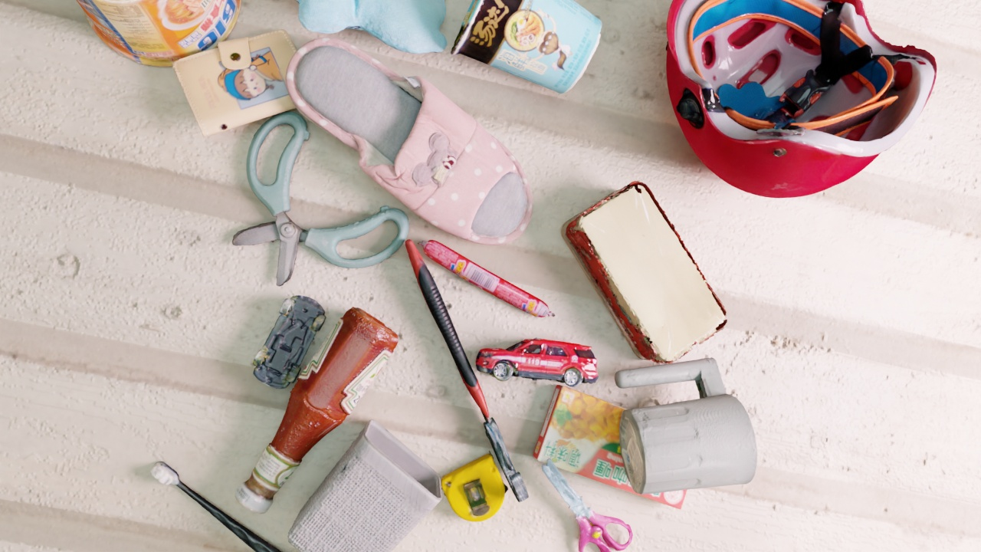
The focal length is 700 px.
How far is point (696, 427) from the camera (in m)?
0.62
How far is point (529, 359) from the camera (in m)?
0.67
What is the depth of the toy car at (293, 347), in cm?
66.9
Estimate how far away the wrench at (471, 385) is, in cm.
68.2
